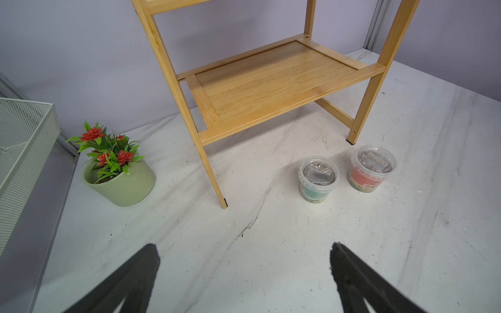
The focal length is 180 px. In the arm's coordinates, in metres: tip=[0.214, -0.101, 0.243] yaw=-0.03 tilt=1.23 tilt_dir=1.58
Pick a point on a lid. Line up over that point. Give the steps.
Lid: pixel (373, 158)
Spot straight below the gripper: (265, 304)
Error right in the picture ≈ 0.219 m
Error up in the picture ≈ 0.194 m
Picture right, in the arm's axes = (cos(yaw), sin(yaw)) = (cos(-0.03), sin(-0.03)) = (1.000, -0.030)
Picture up, in the arm's axes = (-sin(yaw), cos(yaw)) = (0.030, 1.000)
Move = error right · picture right + error up · picture up = 0.219 · (1.000, -0.030) + 0.194 · (0.030, 1.000) = (0.225, 0.187) m
New position = tip + move = (0.214, -0.101) + (0.225, 0.187) = (0.439, 0.086) m
Distance to move = √(0.225² + 0.187²) = 0.293 m
Lined up already (within 0.02 m)? 0.293 ≥ 0.02, so no
